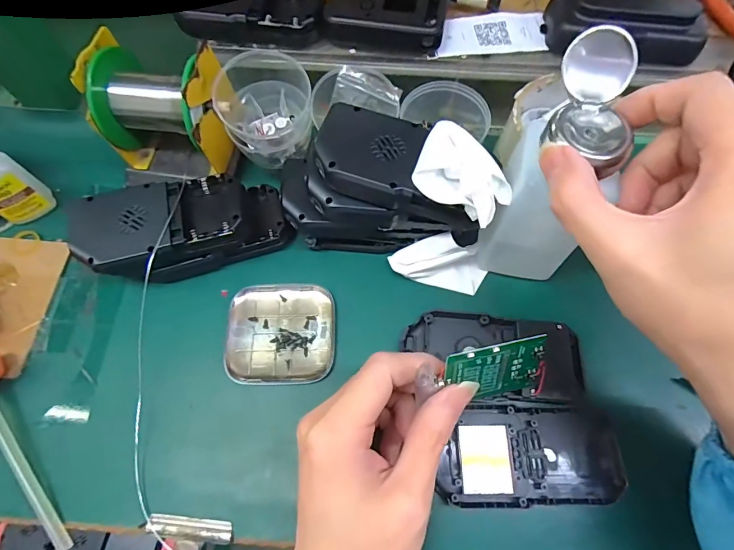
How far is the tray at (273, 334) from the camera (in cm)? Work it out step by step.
Edges: (226, 334), (336, 334)
Physical size ~ 7.6 cm
Size in the image = 336 - 226 = 110 px
Focal length ~ 400 px
Distance = focal length * physical size / size in the image = 400 * 7.6 / 110 = 27.6 cm
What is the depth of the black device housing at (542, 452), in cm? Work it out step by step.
Edges: (436, 475), (626, 475)
Physical size ~ 11.7 cm
Size in the image = 626 - 436 = 190 px
Distance = focal length * physical size / size in the image = 400 * 11.7 / 190 = 24.6 cm
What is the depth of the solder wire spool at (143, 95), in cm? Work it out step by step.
Edges: (69, 77), (216, 77)
Physical size ~ 11.4 cm
Size in the image = 216 - 69 = 147 px
Distance = focal length * physical size / size in the image = 400 * 11.4 / 147 = 31.0 cm
